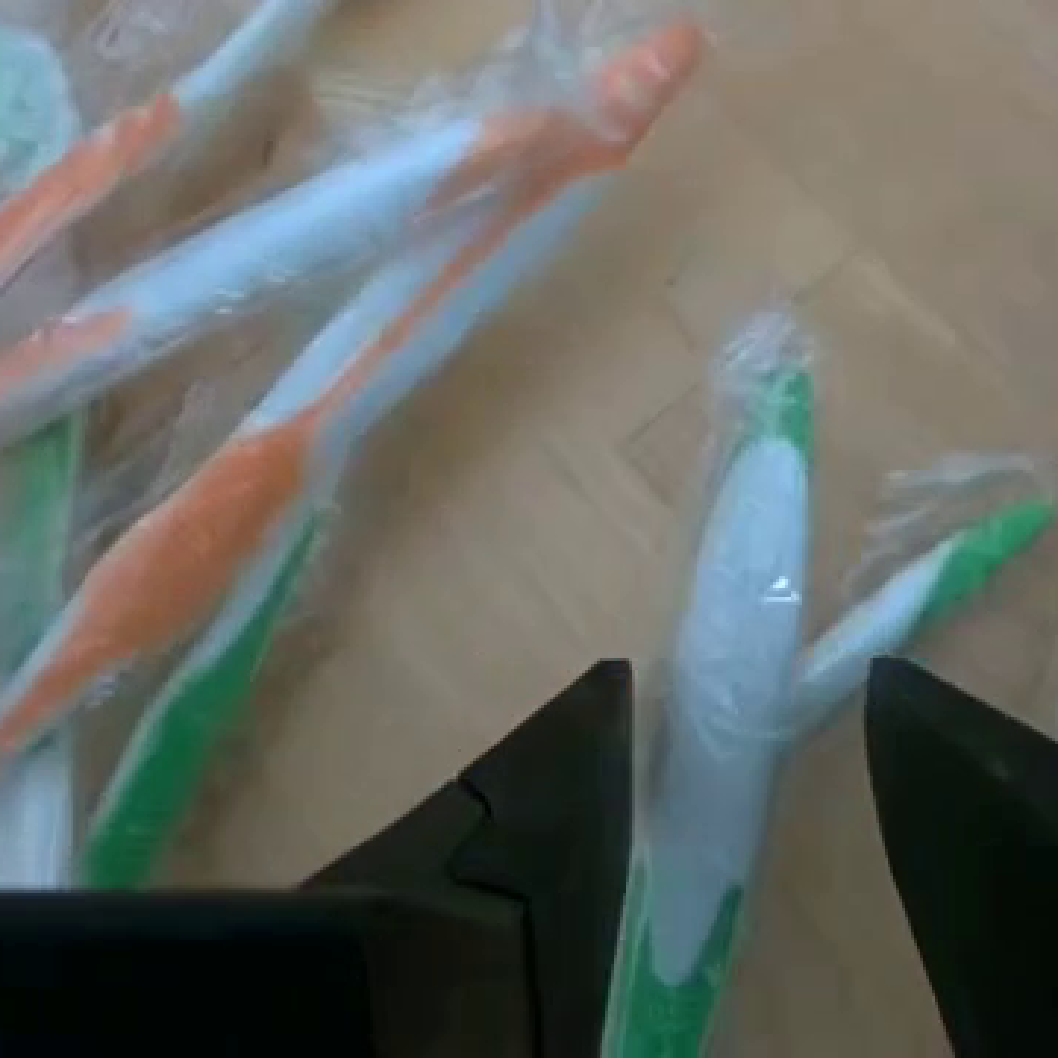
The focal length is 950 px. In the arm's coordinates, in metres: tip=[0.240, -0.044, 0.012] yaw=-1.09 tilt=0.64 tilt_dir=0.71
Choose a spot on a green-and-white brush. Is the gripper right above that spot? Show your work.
Green-and-white brush: pixel (724, 662)
Spot straight below the gripper: (745, 693)
Error right in the picture: about -0.002 m
Error up in the picture: about 0.005 m
Picture right, in the arm's axes = (cos(yaw), sin(yaw)) = (cos(-1.09), sin(-1.09)) = (0.462, -0.887)
Picture up, in the arm's axes = (-sin(yaw), cos(yaw)) = (0.887, 0.462)
Move = error right * picture right + error up * picture up = -0.002 * (0.462, -0.887) + 0.005 * (0.887, 0.462) = (0.004, 0.004) m
Target = tip + move = (0.240, -0.044) + (0.004, 0.004) = (0.244, -0.040) m
Distance to move = sqrt(0.004^2 + 0.004^2) = 0.006 m
Lined up (within 0.02 m)? 0.006 < 0.02, so yes
